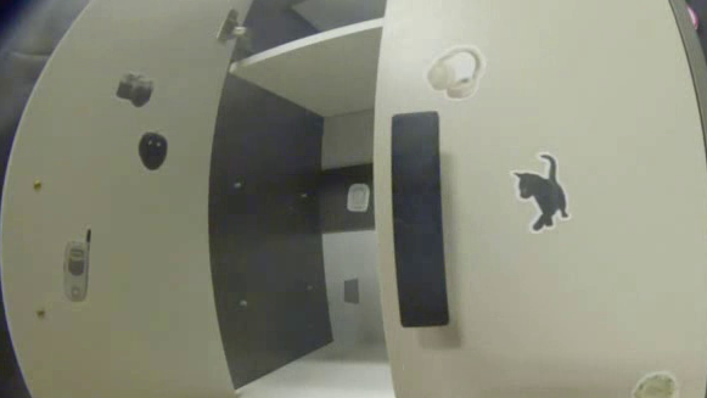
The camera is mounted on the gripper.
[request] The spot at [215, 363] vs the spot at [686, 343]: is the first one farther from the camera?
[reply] yes
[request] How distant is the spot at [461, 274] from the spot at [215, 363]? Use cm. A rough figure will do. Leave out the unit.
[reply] 33
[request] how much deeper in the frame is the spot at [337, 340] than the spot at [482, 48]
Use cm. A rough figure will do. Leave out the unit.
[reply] 38
